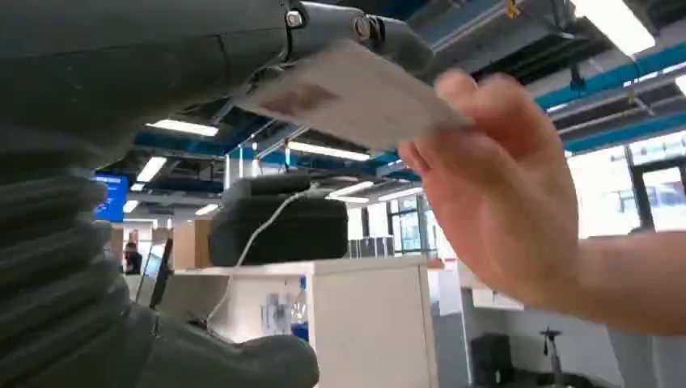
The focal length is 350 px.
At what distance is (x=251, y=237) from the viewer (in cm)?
57.3

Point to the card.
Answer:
(357, 92)
